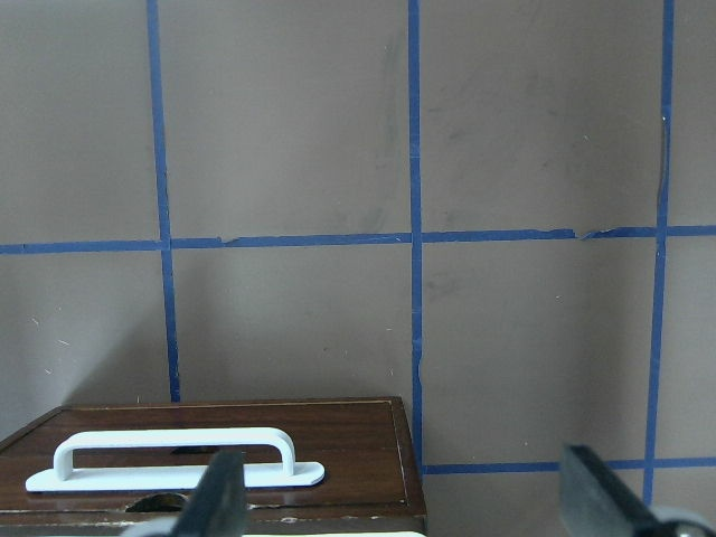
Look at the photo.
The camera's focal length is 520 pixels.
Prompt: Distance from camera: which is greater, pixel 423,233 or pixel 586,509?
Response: That's pixel 423,233.

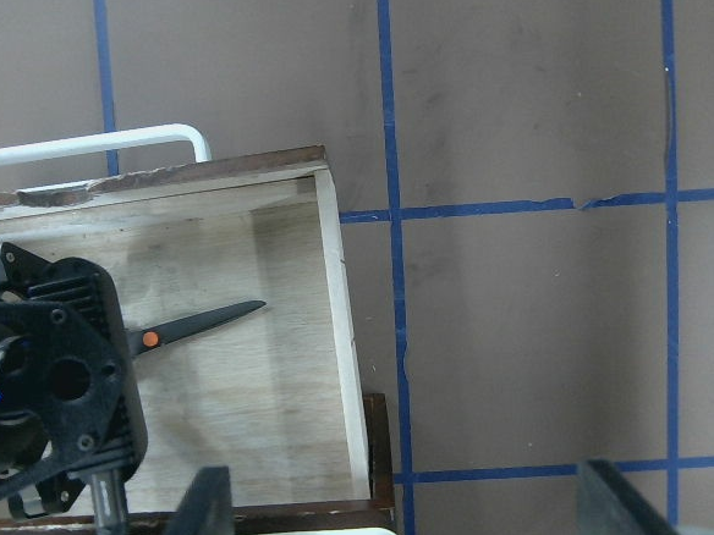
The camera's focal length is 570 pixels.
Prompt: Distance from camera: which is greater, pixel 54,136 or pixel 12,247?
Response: That's pixel 54,136.

